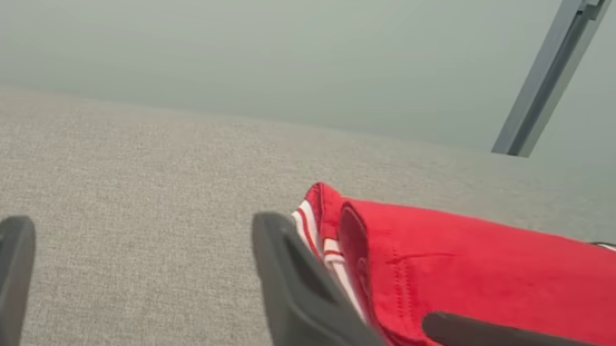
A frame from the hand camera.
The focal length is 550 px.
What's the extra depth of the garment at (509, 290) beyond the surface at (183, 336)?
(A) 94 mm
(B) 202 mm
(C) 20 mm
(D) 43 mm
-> (D)
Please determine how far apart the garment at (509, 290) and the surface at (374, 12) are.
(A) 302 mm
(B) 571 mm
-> (B)
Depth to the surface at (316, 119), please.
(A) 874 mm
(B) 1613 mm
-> (A)
